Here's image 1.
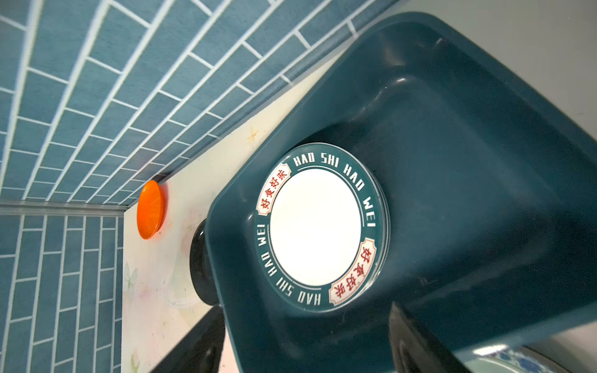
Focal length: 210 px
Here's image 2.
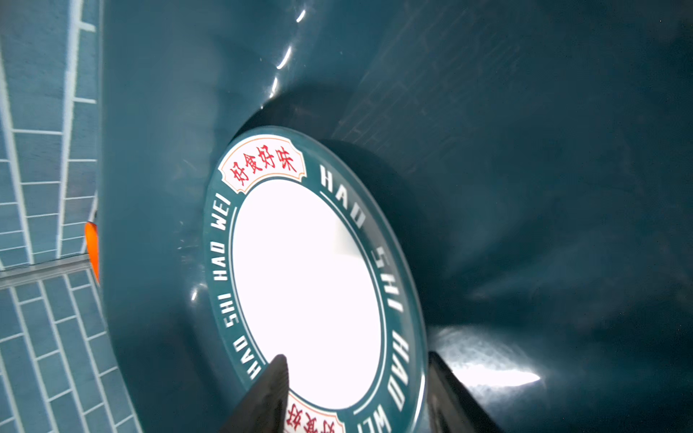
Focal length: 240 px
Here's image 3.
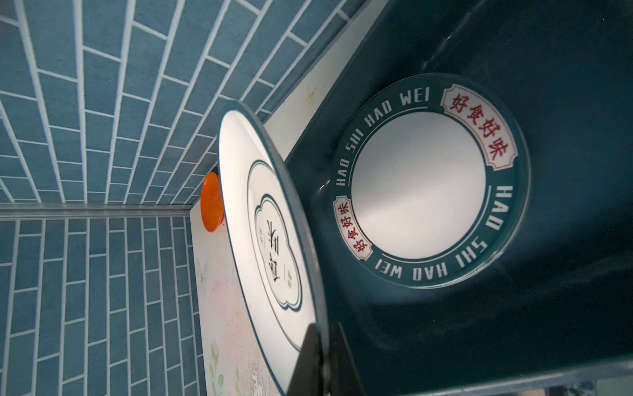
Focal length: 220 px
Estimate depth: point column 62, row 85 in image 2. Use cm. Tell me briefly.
Somewhere near 24.0 cm.

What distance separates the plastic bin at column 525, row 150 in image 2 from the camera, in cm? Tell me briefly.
7.9 cm.

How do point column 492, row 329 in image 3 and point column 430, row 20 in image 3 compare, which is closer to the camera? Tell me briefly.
Point column 492, row 329 in image 3 sits closer.

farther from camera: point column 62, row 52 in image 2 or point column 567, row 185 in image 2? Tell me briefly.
Probably point column 62, row 52 in image 2.

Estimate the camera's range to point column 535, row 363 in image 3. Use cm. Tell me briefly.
Roughly 12.2 cm from the viewpoint.

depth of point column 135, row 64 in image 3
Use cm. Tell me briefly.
Maybe 31.4 cm.

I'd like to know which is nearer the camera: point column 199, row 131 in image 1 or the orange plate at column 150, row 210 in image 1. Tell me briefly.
Should be point column 199, row 131 in image 1.

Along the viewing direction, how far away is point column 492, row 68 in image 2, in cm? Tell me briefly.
Its depth is about 8.0 cm.

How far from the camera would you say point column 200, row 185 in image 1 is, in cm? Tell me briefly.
It's 47.5 cm away.

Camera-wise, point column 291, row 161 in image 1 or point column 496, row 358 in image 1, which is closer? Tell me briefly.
Point column 496, row 358 in image 1 is closer.

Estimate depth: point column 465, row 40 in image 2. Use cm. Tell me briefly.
That's 8.2 cm.

